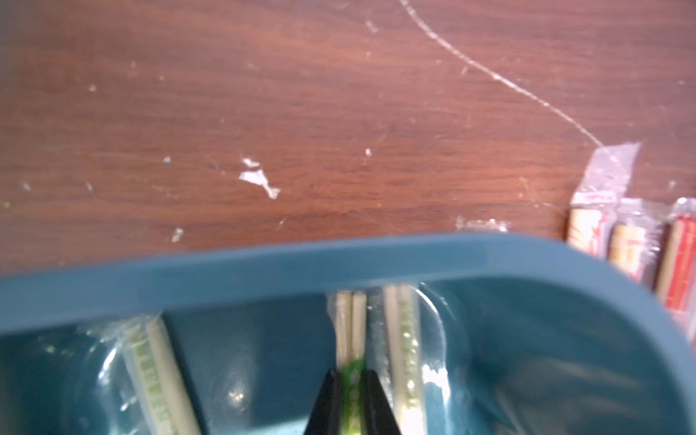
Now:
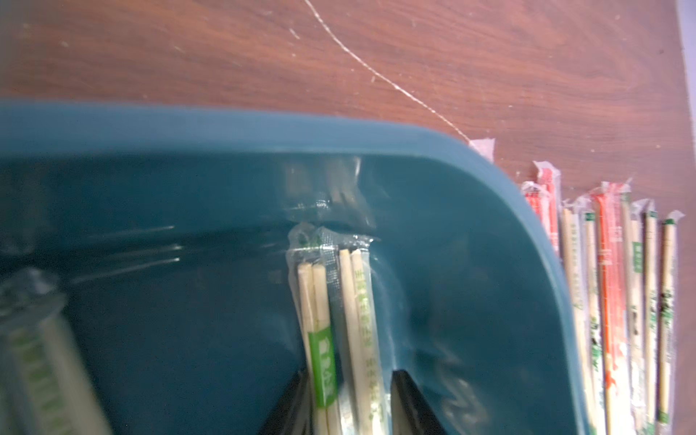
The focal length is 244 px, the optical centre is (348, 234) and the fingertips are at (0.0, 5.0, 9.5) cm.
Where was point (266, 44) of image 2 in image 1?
[339, 46]
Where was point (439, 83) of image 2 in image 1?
[562, 62]
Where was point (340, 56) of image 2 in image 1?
[425, 45]
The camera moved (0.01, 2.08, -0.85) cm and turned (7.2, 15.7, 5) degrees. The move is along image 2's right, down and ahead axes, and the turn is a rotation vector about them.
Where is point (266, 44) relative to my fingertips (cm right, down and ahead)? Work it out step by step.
Match in image 1: (339, 46)
Lens distortion: small
Corrected for the turn = (339, 46) rotated by (-7.2, -15.7, -5) degrees = (258, 86)
Shift in y = 86 - 44 = 42 px
Pixels from centre = 86 - 234 = -148 px
Depth = (focal length * move down - pixels from centre * move ahead) / shift = (244 * 2.08 - (-148) * (-0.85)) / 42 = (507.52 - 125.8) / 42 = 381.72 / 42 = 9.1 cm
Right of the camera ≈ -3.0 cm
Down from the camera ≈ -6.6 cm
From the fingertips = (right, down, depth) - fingertips = (-3.0, -6.6, 9.1) - (0.0, 5.0, 9.5) = (-3.0, -11.6, -0.4) cm
Between the fingers? no
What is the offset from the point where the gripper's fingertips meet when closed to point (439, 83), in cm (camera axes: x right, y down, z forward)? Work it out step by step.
Match in image 1: (562, 62)
Lens distortion: small
Corrected for the turn = (562, 62) rotated by (-7.2, -15.7, -5) degrees = (445, 115)
Shift in y = 115 - 83 = 32 px
Pixels from centre = 115 - 234 = -119 px
Depth = (focal length * move down - pixels from centre * move ahead) / shift = (244 * 2.08 - (-119) * (-0.85)) / 32 = (507.52 - 101.15) / 32 = 406.37 / 32 = 12.7 cm
Right of the camera ≈ 4.7 cm
Down from the camera ≈ -7.4 cm
From the fingertips = (right, down, depth) - fingertips = (4.7, -7.4, 12.7) - (0.0, 5.0, 9.5) = (4.7, -12.4, 3.2) cm
Between the fingers? no
